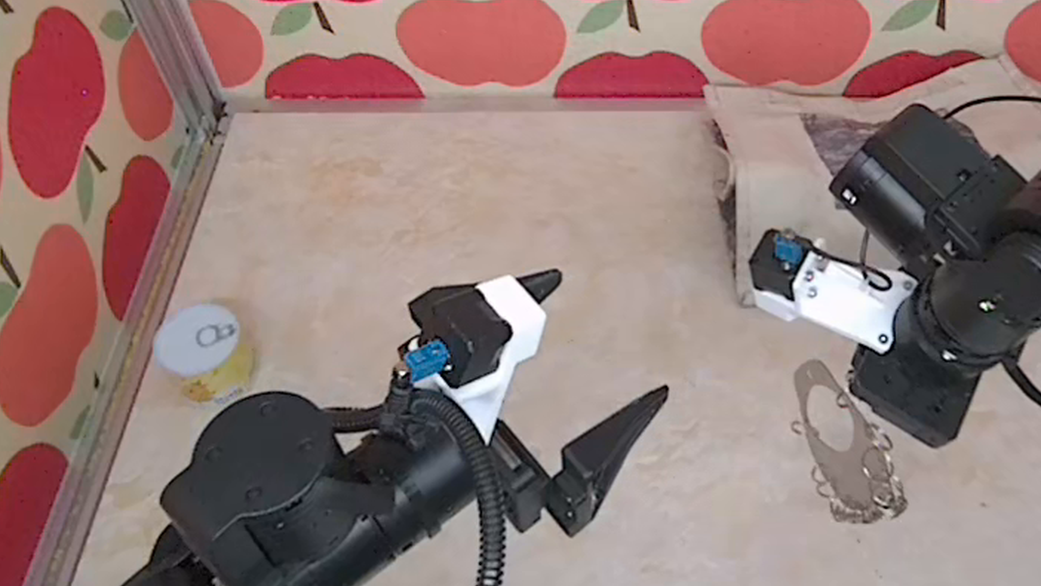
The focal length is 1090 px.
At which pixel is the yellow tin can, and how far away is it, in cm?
(200, 346), 97.2 cm
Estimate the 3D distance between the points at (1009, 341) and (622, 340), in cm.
53.4
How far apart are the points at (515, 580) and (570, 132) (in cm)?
51.1
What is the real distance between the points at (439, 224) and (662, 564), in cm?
43.8
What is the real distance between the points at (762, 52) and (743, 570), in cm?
58.6
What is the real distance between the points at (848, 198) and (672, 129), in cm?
66.4
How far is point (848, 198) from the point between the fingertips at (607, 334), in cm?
15.3
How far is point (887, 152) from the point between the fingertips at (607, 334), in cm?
18.4
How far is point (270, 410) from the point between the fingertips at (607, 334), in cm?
19.5
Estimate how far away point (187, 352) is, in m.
0.972
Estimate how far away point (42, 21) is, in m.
0.977
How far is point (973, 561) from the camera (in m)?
0.905
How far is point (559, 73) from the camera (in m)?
1.262
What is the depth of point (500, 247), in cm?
112.4
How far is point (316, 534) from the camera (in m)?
0.466
